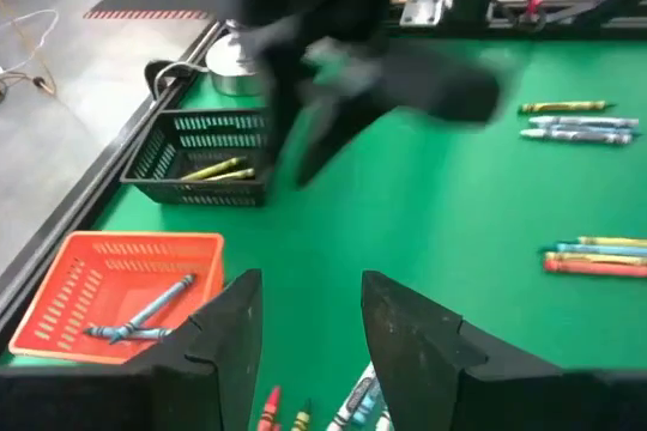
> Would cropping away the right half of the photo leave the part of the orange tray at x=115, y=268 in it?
Yes
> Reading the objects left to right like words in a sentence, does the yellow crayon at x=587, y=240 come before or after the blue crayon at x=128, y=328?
After
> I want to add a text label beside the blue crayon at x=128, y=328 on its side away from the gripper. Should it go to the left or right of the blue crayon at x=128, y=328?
Left
